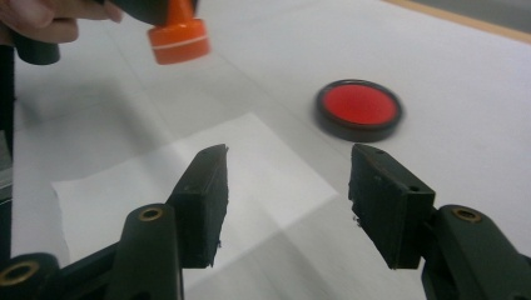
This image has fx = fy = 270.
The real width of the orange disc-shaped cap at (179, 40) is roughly 1.5cm.
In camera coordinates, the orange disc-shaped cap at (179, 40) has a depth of 11.5cm.
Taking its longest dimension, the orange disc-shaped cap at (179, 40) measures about 2.4cm.
